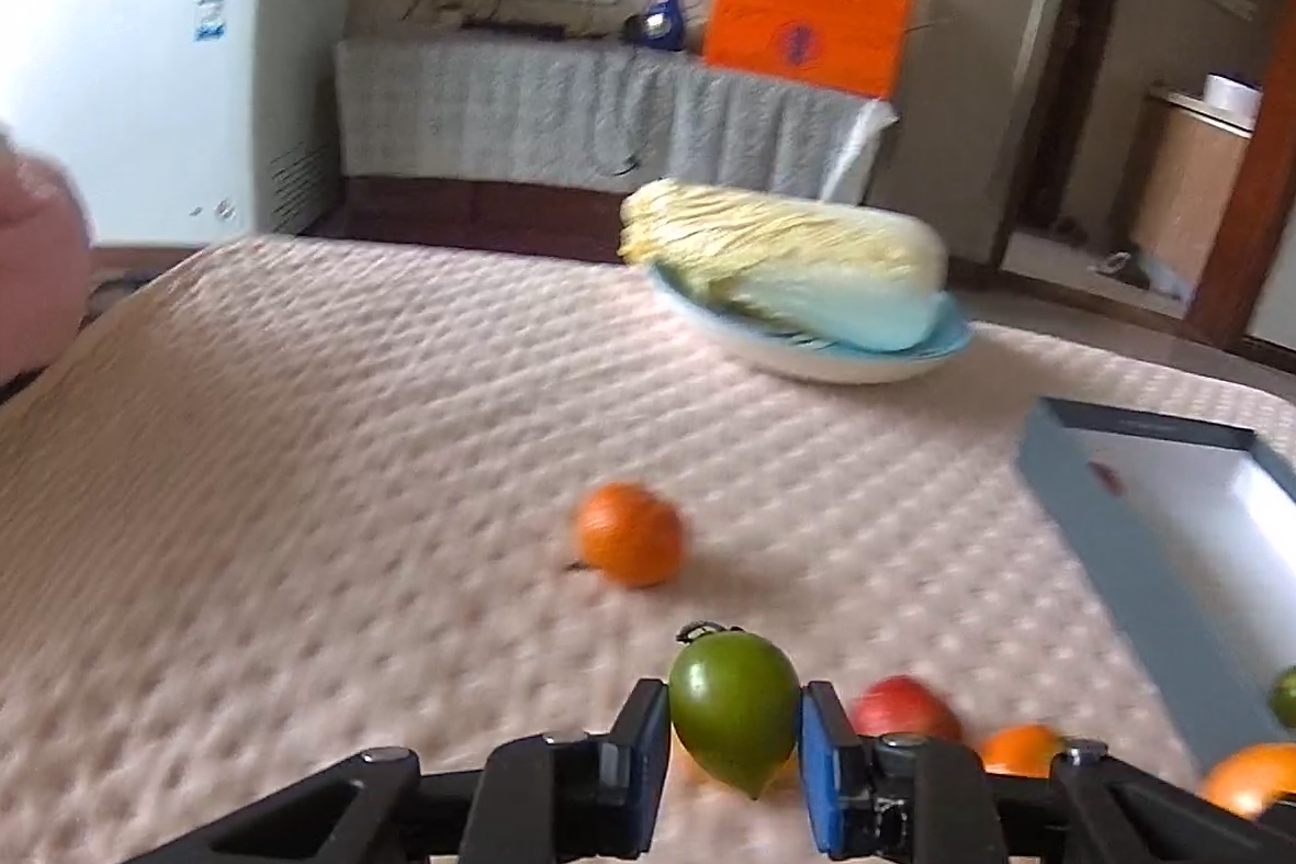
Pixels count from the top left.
1. If you slide a sheet of paper up over the printed photo from its bottom edge, which of the green fruit at pixel (734,685) or the orange at pixel (630,531) gets hidden first?
1. the orange
2. the green fruit
2
2. Sorting by position in the frame with the lowest in the image listed first, which of the orange at pixel (630,531) or the green fruit at pixel (734,685) comes first?
1. the orange
2. the green fruit
2
